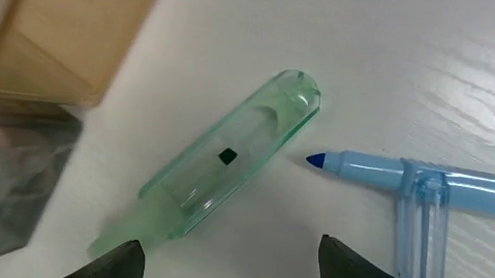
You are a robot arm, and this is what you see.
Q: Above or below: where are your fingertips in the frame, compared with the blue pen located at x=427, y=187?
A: Below
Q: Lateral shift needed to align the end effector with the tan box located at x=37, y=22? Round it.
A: Left: 2 in
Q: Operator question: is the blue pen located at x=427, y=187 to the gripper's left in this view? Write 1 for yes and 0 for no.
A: 0
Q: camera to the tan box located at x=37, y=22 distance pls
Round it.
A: 5 in
